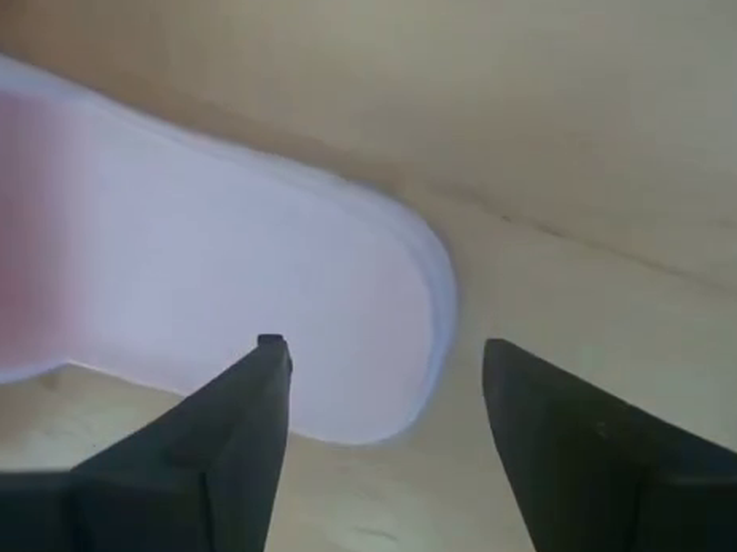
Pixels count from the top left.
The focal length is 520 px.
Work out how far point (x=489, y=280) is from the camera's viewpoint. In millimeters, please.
159 millimeters from the camera.
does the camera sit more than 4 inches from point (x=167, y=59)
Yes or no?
yes
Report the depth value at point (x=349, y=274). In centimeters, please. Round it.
Roughly 17 centimeters.
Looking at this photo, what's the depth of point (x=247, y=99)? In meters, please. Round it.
It's roughly 0.17 meters from the lens.
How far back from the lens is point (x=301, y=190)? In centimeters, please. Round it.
The camera is 16 centimeters from point (x=301, y=190).
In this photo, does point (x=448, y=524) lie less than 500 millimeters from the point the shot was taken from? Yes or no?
yes
